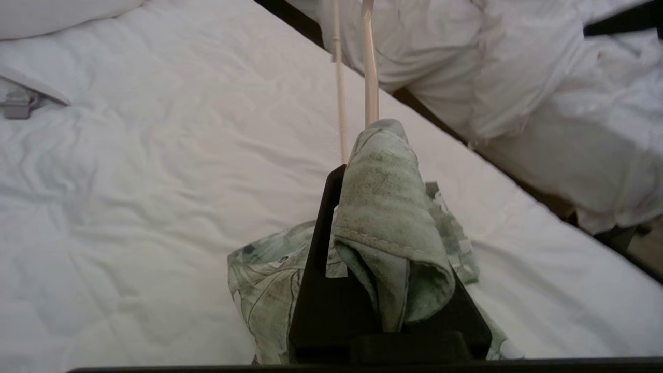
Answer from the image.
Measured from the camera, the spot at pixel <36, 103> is 54.5 cm away.
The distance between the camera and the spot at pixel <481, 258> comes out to 43.9 cm.
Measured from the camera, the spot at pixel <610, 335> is 40.4 cm away.
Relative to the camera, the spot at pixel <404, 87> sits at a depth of 113.7 cm.
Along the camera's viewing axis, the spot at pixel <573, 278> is 44.1 cm out.
